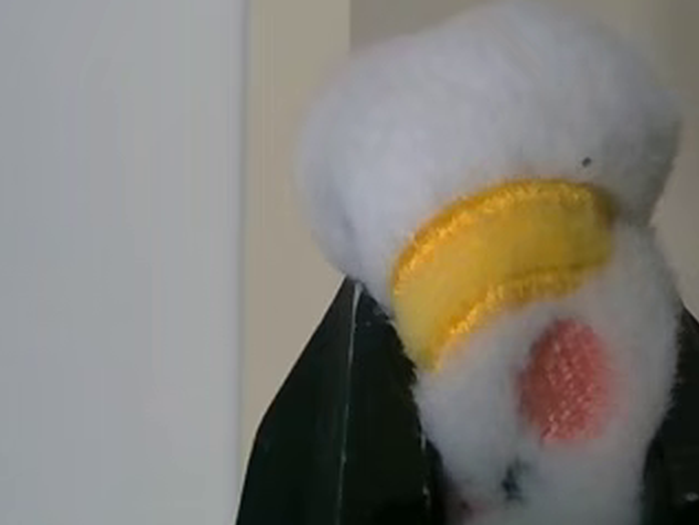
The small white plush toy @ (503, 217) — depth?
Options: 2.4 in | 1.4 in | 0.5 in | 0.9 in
2.4 in
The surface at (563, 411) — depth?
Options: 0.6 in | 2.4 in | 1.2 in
2.4 in
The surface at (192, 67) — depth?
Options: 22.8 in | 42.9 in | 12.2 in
22.8 in
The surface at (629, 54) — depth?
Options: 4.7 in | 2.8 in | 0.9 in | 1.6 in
2.8 in
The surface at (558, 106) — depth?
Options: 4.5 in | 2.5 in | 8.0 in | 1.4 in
2.5 in
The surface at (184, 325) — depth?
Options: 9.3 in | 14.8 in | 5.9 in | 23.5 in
23.5 in
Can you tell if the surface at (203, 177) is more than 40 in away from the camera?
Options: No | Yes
No
